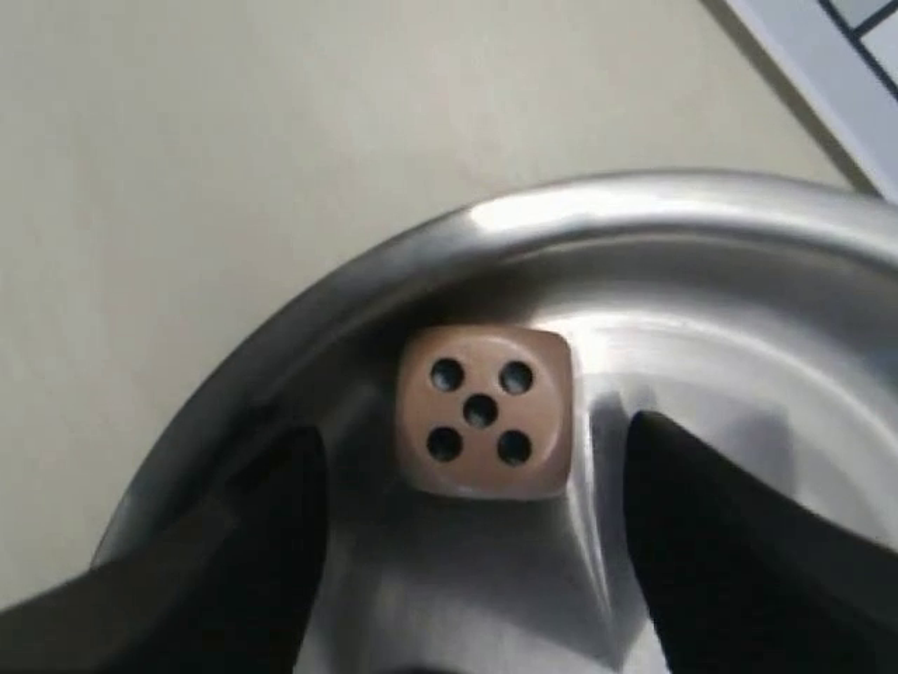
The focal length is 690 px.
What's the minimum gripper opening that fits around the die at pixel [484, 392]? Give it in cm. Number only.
3.0
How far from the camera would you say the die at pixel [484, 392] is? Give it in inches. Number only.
4.6
